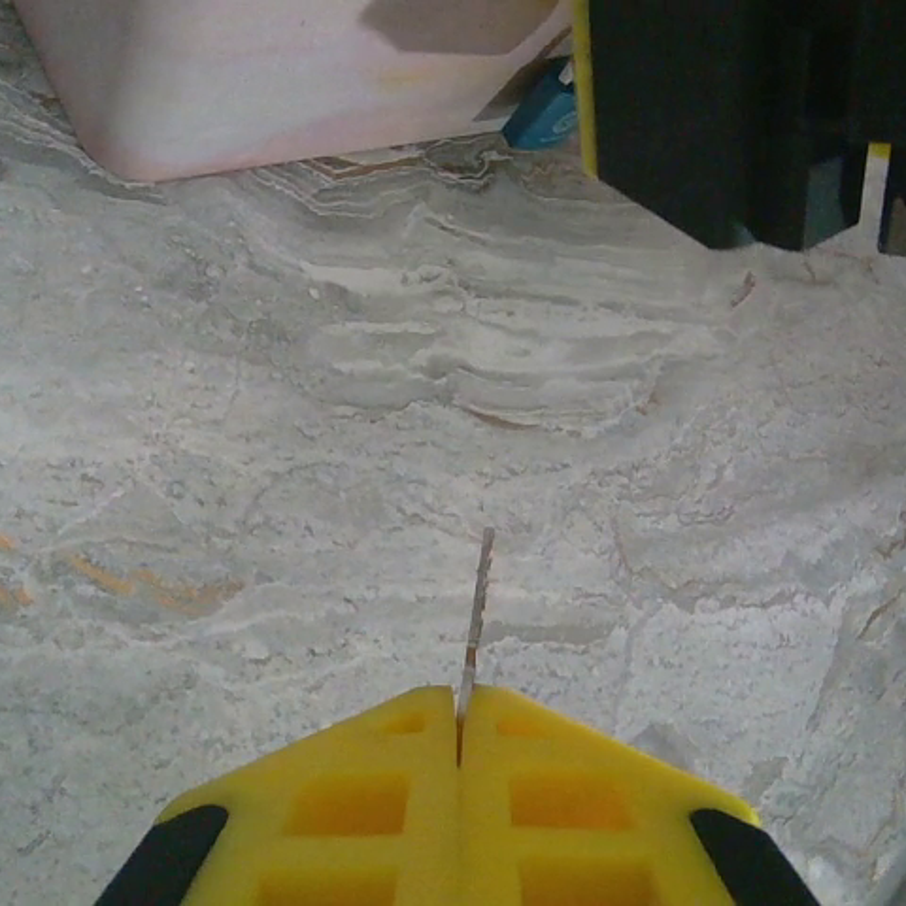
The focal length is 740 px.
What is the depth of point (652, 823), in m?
0.06
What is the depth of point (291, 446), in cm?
16.9
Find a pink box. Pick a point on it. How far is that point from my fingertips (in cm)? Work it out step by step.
Where the fingertips would meet: at (457, 732), depth ≈ 9.3 cm
Pink box: at (170, 85), depth ≈ 13.7 cm
Forward = object depth − fingertip depth = 13.7 − 9.3 = 4.4 cm
Right of the fingertips ≈ -5.3 cm
Down from the fingertips ≈ -10.4 cm
Distance = √(forward² + right² + down²) = √(4.4² + (-5.3)² + (-10.4)²) = 12.5 cm
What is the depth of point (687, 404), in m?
0.25
